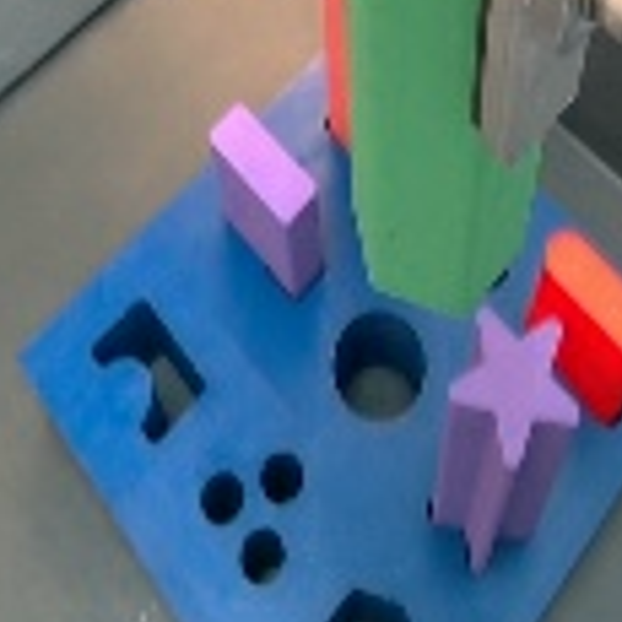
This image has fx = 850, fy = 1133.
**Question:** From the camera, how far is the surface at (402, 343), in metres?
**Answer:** The depth is 0.418 m.

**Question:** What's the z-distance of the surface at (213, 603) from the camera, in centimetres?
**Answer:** I'd say 36.7 cm.

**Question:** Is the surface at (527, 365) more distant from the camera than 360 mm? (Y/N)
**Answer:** N

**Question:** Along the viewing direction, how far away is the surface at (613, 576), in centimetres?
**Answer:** Maybe 40.6 cm.

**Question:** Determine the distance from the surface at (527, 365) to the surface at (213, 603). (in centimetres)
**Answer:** They're about 15.9 cm apart.

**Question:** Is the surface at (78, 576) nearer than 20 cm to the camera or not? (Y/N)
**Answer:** N

